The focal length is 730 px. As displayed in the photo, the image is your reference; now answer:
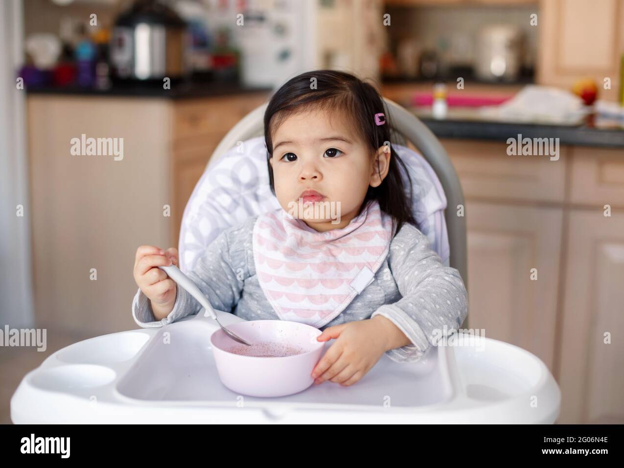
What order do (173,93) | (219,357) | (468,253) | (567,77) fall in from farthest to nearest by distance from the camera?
1. (567,77)
2. (173,93)
3. (468,253)
4. (219,357)

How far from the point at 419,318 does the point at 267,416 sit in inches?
10.2

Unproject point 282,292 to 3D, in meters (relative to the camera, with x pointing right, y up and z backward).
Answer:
(-0.04, -0.08, -1.00)

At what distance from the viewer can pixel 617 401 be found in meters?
1.75

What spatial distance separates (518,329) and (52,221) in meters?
1.66

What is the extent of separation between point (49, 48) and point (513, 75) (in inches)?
95.7

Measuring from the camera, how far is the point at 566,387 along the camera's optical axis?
5.86ft

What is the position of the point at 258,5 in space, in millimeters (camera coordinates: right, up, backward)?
(-235, 1010, -3206)

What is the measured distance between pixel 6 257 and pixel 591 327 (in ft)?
6.42

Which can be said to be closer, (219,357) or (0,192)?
(219,357)

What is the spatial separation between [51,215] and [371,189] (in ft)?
5.82

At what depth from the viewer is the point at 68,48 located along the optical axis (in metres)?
2.77

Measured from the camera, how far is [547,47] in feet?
10.7

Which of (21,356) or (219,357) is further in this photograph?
(21,356)

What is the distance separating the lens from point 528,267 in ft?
5.83

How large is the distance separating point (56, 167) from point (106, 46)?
60 cm

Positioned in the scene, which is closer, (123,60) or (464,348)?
(464,348)

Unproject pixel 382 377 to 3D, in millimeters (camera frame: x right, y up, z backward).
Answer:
(84, -170, -862)

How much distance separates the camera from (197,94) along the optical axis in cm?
258

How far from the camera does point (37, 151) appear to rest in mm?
2538

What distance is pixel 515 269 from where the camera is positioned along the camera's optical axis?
1796 mm

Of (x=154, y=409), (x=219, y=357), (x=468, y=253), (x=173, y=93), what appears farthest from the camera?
(x=173, y=93)

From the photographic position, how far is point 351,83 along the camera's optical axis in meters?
1.03
